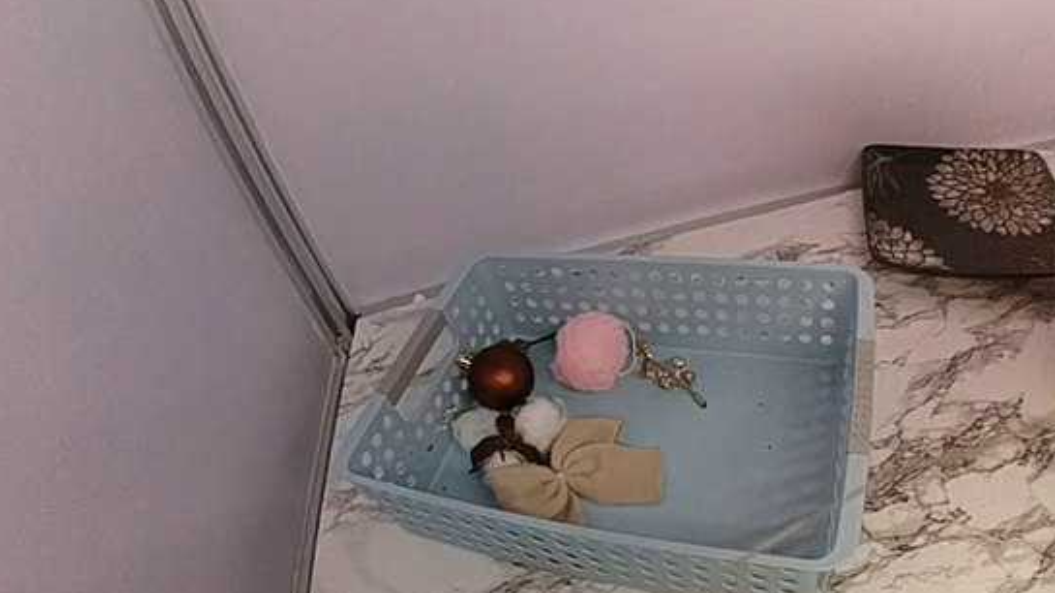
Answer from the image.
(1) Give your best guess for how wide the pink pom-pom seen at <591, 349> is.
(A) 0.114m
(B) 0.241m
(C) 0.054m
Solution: C
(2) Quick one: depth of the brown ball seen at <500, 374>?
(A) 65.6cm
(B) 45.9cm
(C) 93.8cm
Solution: B
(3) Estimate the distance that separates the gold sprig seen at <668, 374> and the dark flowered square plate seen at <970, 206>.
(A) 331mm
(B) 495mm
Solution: A
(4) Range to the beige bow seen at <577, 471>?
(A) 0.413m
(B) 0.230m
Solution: A
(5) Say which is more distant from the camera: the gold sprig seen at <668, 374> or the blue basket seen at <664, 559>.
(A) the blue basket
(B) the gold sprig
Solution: B
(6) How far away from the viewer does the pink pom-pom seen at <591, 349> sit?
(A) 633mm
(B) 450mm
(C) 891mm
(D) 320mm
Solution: B
